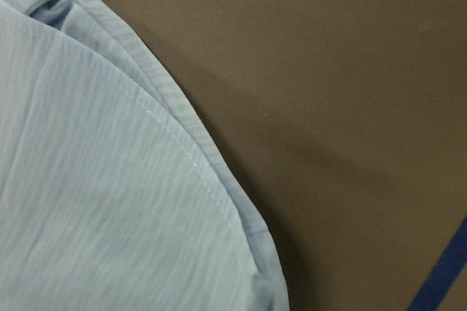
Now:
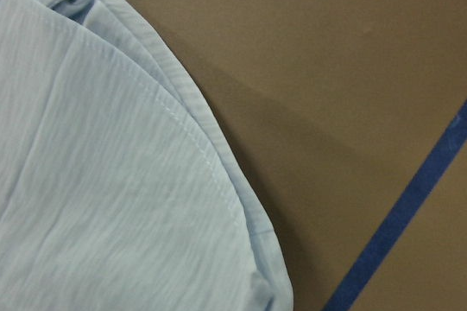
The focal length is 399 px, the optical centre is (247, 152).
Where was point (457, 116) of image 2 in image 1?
out of view
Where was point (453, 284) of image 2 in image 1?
out of view
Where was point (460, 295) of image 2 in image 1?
out of view
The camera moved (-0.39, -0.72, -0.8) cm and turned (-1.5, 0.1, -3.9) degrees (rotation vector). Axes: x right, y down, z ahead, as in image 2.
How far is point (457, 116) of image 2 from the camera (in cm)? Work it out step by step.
In image 1: out of view, so can't triangulate
Estimated depth ≈ 18.1 cm
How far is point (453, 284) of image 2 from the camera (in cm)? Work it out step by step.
In image 1: out of view, so can't triangulate
Estimated depth ≈ 18.2 cm
